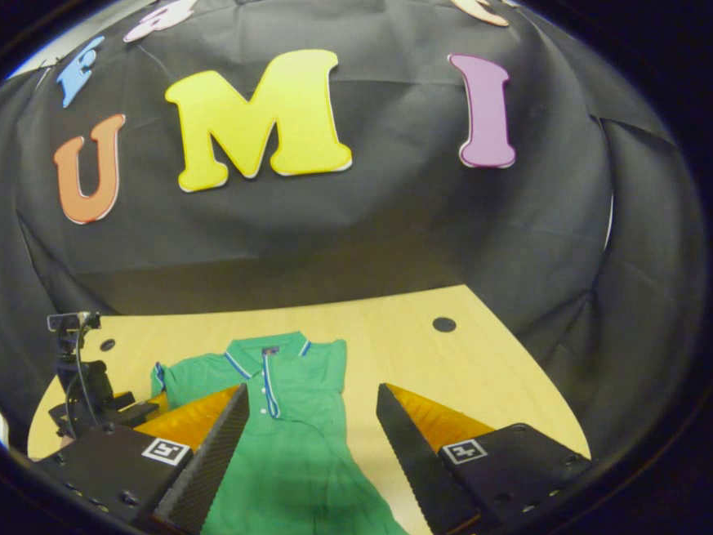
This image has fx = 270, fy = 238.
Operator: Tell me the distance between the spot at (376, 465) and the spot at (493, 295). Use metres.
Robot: 0.584 metres
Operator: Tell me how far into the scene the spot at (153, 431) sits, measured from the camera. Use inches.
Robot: 2.4 inches
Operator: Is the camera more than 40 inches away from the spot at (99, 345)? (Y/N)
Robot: N
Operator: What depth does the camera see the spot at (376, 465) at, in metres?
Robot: 0.267 metres
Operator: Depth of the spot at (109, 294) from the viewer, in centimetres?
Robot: 49.2 centimetres
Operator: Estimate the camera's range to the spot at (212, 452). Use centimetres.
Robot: 6.5 centimetres
